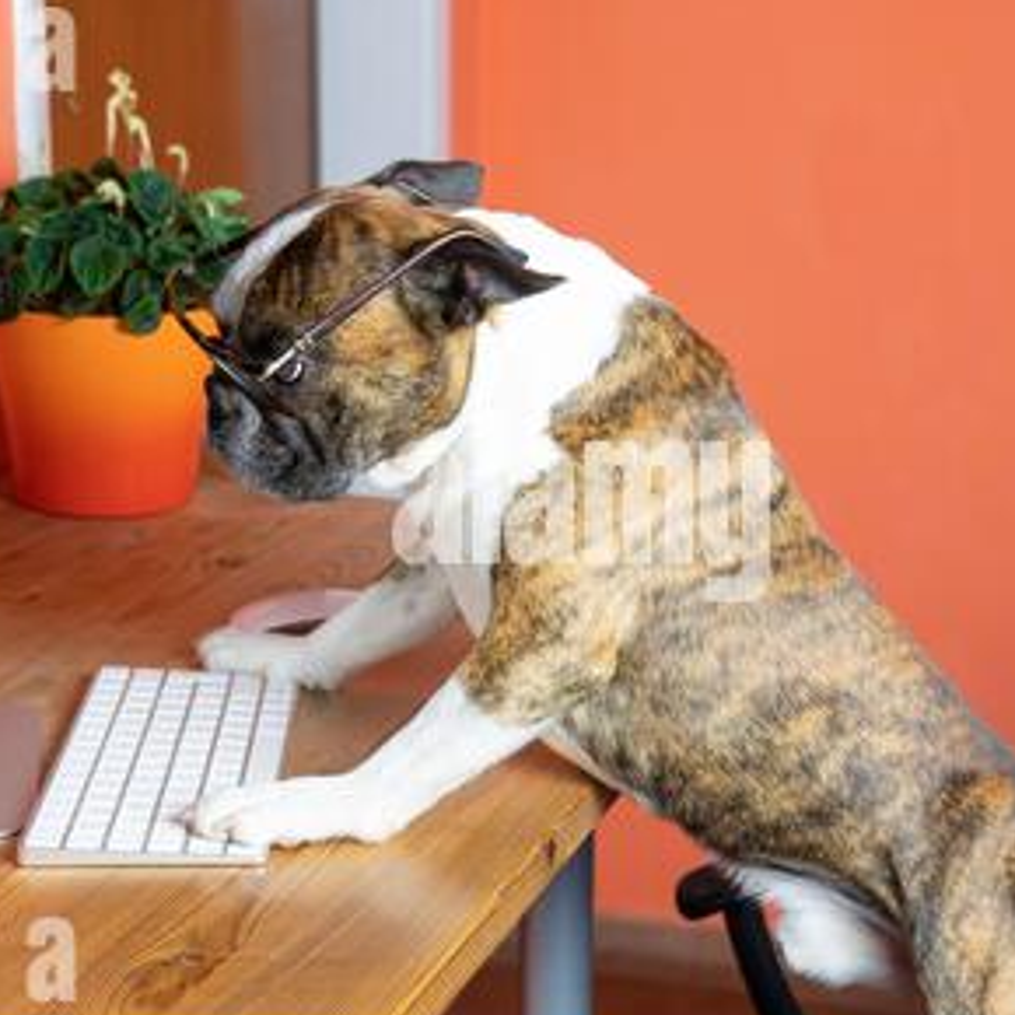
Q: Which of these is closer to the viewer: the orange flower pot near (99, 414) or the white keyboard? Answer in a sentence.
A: When the orange flower pot near (99, 414) and the white keyboard are compared by distance to the camera, the closer is the white keyboard.
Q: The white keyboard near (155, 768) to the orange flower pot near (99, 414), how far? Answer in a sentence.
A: The straight-line distance between the white keyboard near (155, 768) and the orange flower pot near (99, 414) is 0.4 metres.
